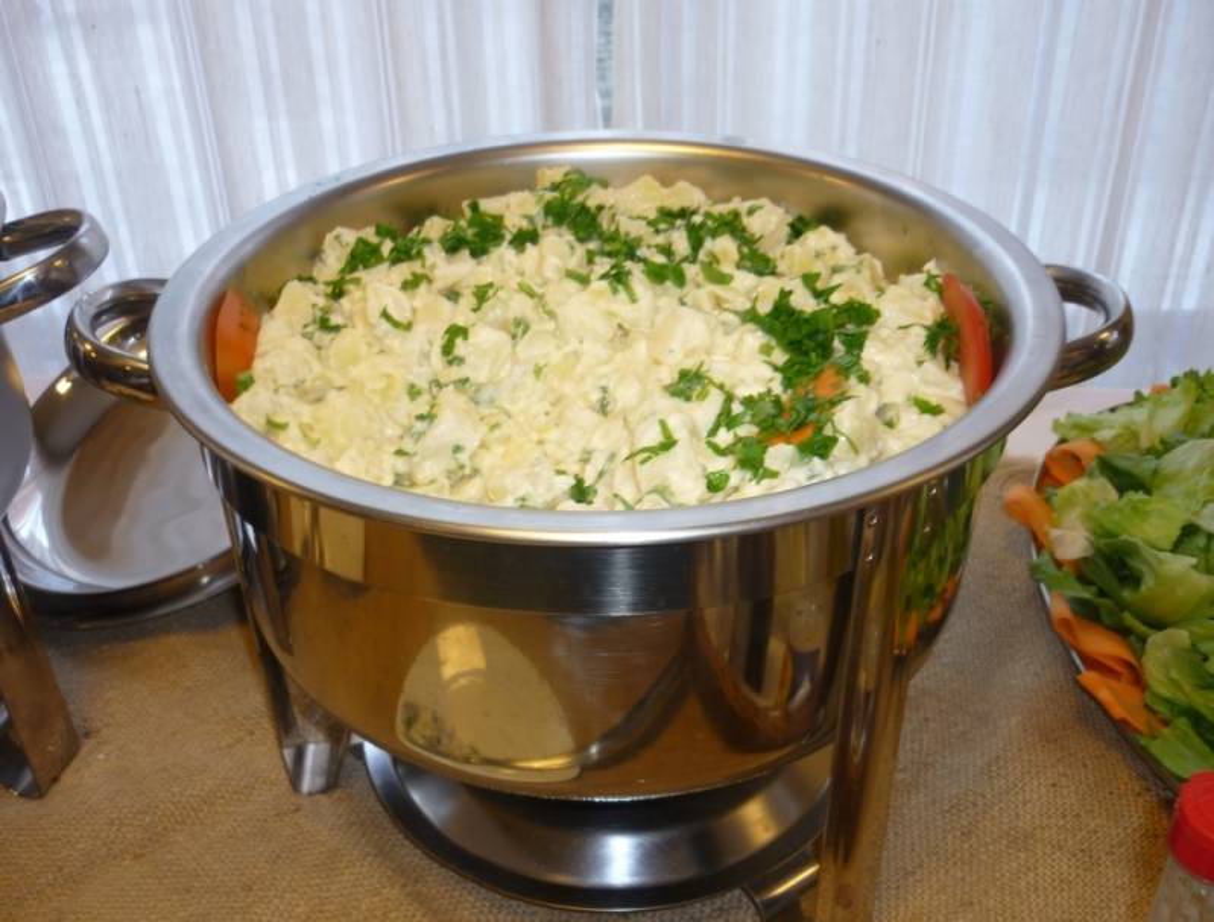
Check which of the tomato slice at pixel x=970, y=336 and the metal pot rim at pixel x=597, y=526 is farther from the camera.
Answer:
tomato slice
